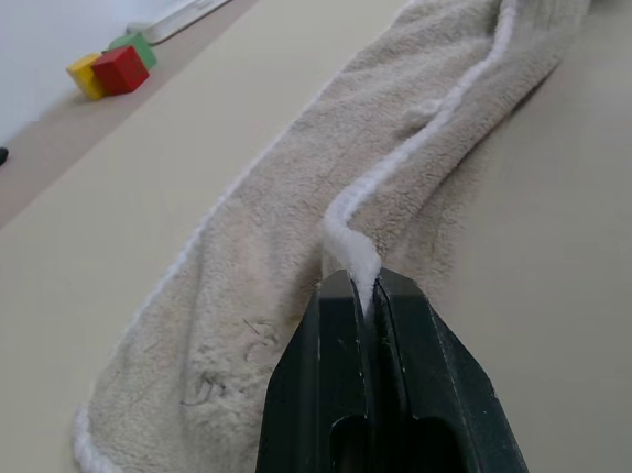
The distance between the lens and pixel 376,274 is 0.086 meters.
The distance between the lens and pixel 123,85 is 0.514 meters.
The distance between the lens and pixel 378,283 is 0.080 meters.
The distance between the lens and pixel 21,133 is 0.555 meters.
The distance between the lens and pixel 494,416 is 0.059 meters.
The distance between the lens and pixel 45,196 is 0.391 meters.
